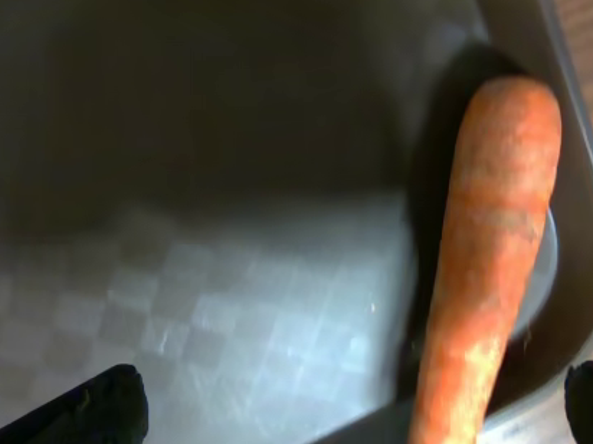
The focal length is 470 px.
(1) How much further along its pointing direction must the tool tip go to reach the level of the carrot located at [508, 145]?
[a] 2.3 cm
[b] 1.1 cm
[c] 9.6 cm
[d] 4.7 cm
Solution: d
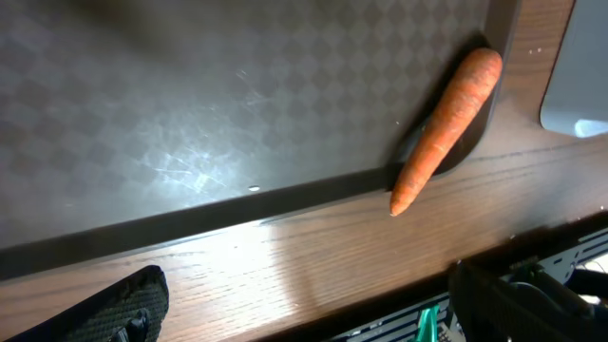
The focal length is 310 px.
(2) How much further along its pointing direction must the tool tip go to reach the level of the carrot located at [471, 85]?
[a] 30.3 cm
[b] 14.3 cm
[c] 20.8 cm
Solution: b
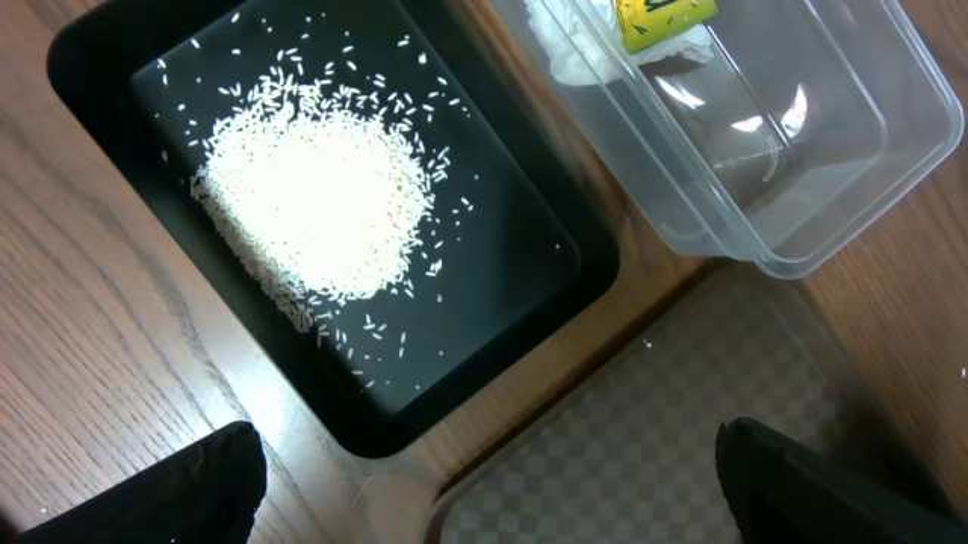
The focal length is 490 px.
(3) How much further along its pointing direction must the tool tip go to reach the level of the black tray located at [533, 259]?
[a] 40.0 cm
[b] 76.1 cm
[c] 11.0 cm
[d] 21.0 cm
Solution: d
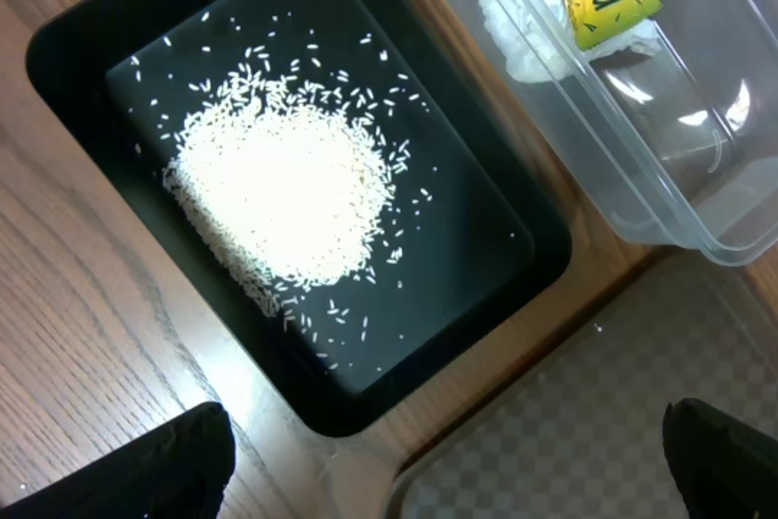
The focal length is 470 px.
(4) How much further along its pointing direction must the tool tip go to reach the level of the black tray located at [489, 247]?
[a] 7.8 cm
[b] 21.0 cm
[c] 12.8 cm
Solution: b
